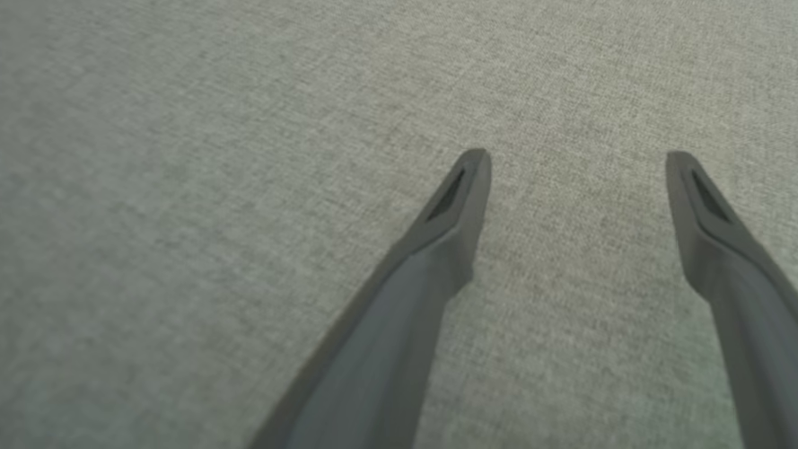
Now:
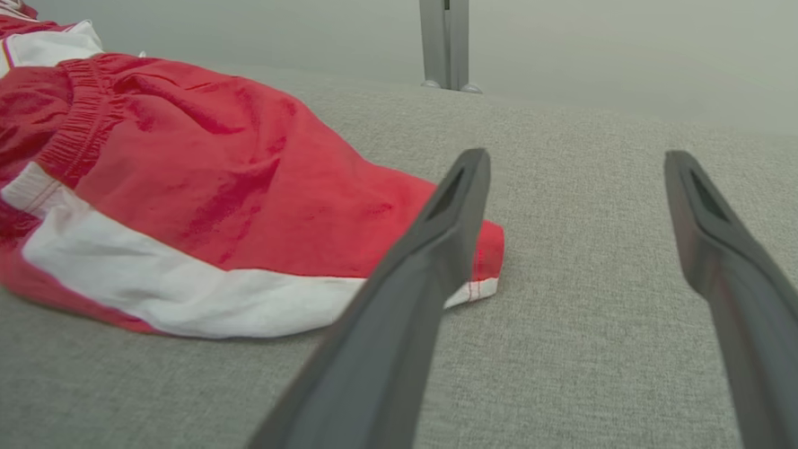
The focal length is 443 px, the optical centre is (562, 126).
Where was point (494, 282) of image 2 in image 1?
hidden
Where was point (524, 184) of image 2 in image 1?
[783, 83]
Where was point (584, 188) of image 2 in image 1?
out of view
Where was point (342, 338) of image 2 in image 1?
on the gripper
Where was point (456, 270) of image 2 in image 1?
on the gripper
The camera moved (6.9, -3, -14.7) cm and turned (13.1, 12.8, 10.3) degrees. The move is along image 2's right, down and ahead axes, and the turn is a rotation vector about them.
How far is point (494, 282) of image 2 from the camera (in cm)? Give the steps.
In image 1: hidden, so can't triangulate
Depth: about 23.3 cm
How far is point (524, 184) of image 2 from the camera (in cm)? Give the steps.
In image 1: (783, 83)
Lens distortion: small
Corrected for the turn = (783, 83) rotated by (-13.1, -12.8, -10.3) degrees = (668, 157)
Disparity in x = 668 - 524 = 144 px
Pixels from centre = 668 - 562 = 106 px
Depth = (focal length * move right - pixels from centre * move ahead) / disparity = (443 * 6.9 - 106 * (-14.7)) / 144 = (3056.7 - (-1558.2)) / 144 = 4614.9 / 144 = 32.0 cm
